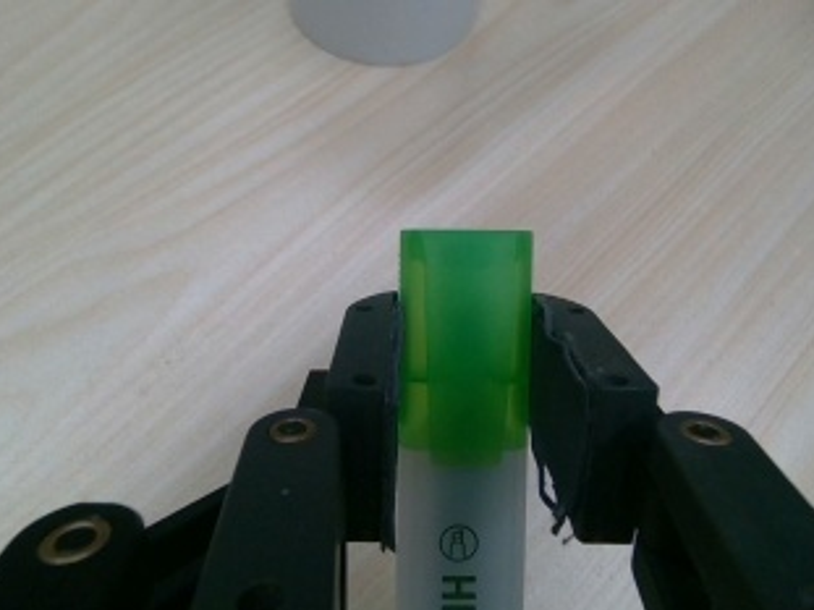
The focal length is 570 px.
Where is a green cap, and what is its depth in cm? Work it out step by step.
Pixel: (464, 268)
Opposite edges: (465, 231), (465, 464)
Size in the image = 464 - 231 = 233 px
True size ≈ 3.9 cm
Depth = focal length * true size / size in the image = 570 * 3.9 / 233 = 9.5 cm
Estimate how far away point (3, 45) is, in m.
0.219
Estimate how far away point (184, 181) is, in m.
0.199
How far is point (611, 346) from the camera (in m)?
0.085
